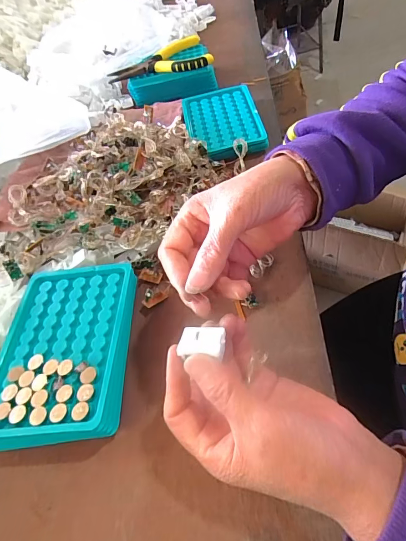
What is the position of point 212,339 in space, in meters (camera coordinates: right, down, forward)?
(0.008, 0.039, 0.233)

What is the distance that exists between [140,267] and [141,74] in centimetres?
32.7

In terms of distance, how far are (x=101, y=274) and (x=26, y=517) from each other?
0.167 metres

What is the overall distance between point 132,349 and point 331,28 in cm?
257.4

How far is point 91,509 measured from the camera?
27.9 cm

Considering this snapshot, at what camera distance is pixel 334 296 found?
1.069 meters

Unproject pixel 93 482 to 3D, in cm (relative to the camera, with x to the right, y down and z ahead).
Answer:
(-7.1, 13.7, 28.6)

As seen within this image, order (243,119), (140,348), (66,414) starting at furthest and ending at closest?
1. (243,119)
2. (140,348)
3. (66,414)

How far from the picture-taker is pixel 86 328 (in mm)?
318

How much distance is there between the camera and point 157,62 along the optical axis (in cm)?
49.6

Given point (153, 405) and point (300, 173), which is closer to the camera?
point (300, 173)

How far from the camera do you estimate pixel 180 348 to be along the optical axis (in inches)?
9.28

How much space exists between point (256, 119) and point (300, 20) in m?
1.722

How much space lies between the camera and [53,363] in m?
0.303

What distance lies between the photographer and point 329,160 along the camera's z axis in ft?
0.853

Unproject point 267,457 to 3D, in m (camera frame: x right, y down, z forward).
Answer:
(0.036, 0.095, 0.211)

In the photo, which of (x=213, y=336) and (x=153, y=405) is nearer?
(x=213, y=336)

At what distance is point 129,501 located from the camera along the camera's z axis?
275mm

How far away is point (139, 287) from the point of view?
362 mm

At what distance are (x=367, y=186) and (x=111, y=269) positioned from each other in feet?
0.780

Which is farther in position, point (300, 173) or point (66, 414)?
point (66, 414)

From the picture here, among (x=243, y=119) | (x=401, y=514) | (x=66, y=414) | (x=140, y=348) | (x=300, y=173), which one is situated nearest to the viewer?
(x=401, y=514)

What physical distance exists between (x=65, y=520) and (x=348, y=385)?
1.163 feet
